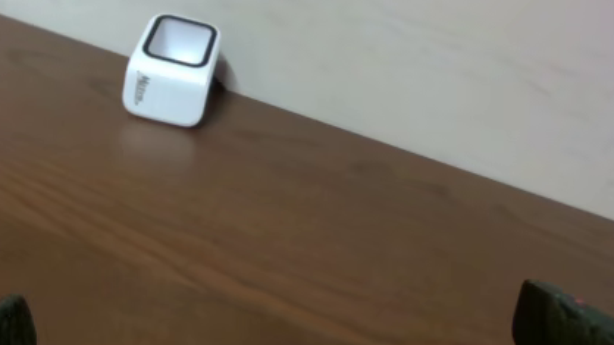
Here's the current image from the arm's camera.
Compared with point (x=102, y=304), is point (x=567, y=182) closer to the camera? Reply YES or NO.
NO.
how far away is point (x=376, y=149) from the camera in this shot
0.600 m.
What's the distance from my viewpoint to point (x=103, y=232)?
0.343 m.
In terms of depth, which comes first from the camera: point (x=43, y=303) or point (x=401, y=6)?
Point (x=43, y=303).
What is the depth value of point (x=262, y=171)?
0.480 m.
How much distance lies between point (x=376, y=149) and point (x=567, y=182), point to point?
0.233 m.
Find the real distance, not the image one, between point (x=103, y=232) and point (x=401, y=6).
0.402 m.
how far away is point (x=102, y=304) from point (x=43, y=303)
0.034 m.
